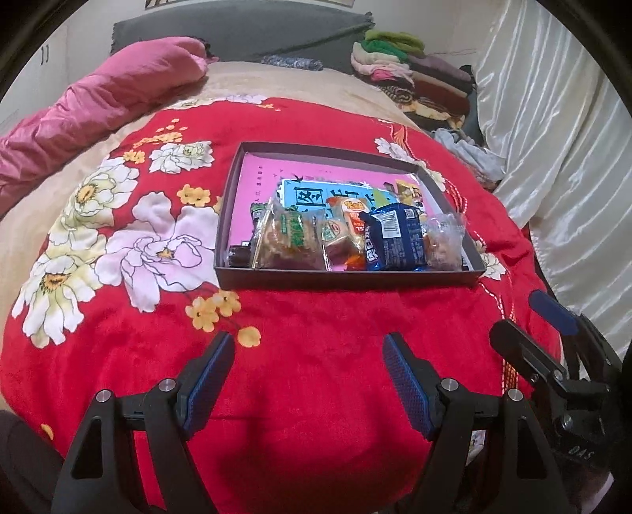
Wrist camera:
Would you say the surface at <197, 205> sits under 0.5 m away from the camera? True or false? Answer: true
Is the camera more than 0.05 m away from the surface at <441, 396>? True or false? Answer: true
Please report the distance between the lens and the surface at <117, 161>. Answer: 0.260 m
Distance from the surface at <441, 396> to the surface at <339, 275>? Answer: 0.144 m
Need to know if the surface at <127, 172> is further from the camera than the surface at <362, 83>. True or false? Answer: false
Distance from camera: which is greater, the surface at <339, 275> or the surface at <437, 384>? Answer: the surface at <339, 275>
For the log: distance between the surface at <197, 205> and the surface at <362, 83>? Answer: 1.484 m
